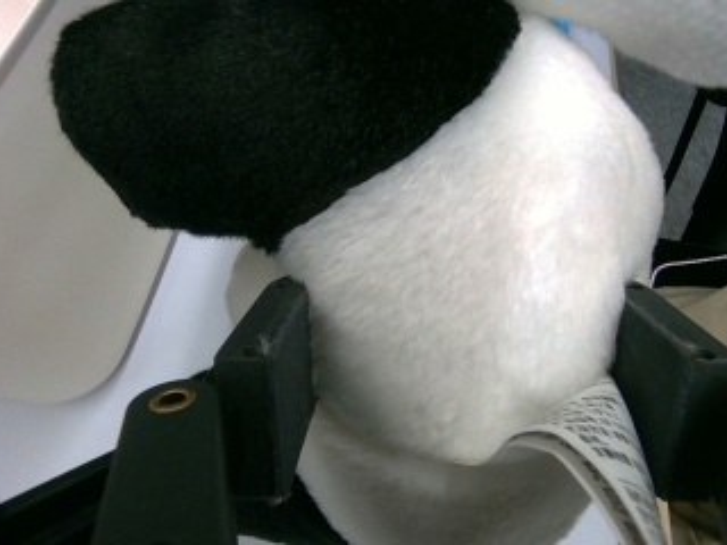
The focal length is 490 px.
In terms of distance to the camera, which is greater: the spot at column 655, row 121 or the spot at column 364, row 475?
the spot at column 655, row 121

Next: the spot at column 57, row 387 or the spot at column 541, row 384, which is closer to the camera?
the spot at column 541, row 384

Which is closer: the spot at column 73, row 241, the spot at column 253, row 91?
the spot at column 253, row 91

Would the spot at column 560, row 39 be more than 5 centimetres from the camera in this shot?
yes

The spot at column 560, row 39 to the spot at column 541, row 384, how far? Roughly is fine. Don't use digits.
eight centimetres

